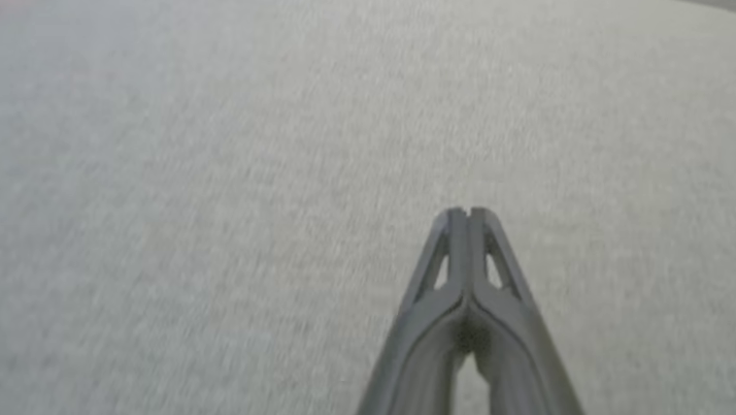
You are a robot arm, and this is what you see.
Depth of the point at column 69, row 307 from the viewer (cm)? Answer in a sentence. Seen from the camera, the point at column 69, row 307 lies at a depth of 17.9 centimetres.
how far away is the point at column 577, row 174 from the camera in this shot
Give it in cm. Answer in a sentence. Looking through the camera, the point at column 577, row 174 is about 21.6 centimetres away.
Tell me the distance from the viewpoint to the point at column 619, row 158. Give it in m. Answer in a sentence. From where the picture was taken, the point at column 619, row 158 is about 0.224 metres away.
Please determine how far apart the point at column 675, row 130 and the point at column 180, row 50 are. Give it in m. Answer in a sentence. Measured in 3D, the distance from the point at column 675, row 130 to the point at column 180, row 50 is 0.261 metres.
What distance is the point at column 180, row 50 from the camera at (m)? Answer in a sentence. From the lens, the point at column 180, row 50 is about 0.275 metres away.
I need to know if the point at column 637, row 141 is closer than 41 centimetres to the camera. Yes.
